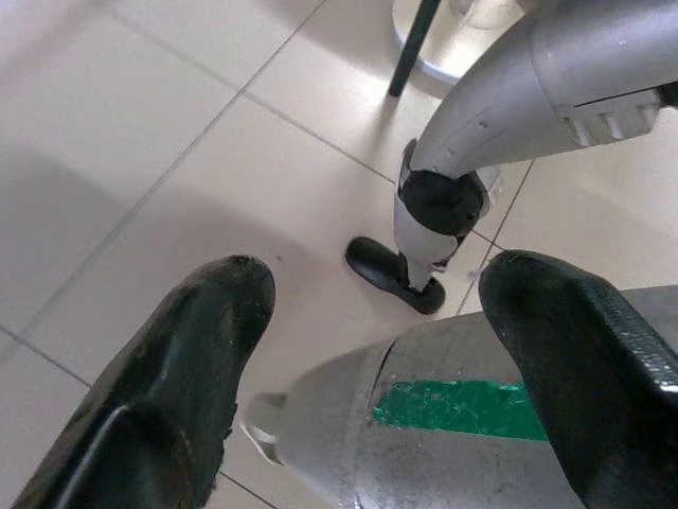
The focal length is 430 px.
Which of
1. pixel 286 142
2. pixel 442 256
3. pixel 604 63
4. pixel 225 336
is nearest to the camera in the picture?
pixel 225 336

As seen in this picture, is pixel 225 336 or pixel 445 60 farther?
pixel 445 60

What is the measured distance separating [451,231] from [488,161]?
0.110m

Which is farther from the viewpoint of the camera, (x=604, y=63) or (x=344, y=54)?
(x=344, y=54)

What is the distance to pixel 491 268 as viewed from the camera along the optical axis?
0.103 metres

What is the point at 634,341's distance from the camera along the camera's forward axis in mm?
62

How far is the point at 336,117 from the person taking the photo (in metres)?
0.805

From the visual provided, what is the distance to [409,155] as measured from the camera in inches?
17.26

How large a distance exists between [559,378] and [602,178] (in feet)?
3.052

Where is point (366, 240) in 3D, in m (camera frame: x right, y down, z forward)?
(0.040, -0.022, 0.727)

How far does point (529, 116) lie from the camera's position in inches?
11.40

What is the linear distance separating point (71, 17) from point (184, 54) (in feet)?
0.787

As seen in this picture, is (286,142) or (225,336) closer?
(225,336)

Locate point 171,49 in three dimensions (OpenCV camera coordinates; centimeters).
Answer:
(-32.4, -38.7, 81.3)

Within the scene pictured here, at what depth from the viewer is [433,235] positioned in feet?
1.526

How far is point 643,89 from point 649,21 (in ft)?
0.115

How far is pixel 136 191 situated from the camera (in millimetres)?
719

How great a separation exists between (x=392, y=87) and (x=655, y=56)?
62.4 centimetres

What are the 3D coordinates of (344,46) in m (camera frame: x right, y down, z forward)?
(0.006, -0.413, 0.856)

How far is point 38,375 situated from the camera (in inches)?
23.60

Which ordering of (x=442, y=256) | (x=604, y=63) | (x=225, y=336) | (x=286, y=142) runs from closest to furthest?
(x=225, y=336), (x=604, y=63), (x=442, y=256), (x=286, y=142)

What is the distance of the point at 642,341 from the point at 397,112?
0.804 meters

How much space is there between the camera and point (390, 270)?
0.704 m
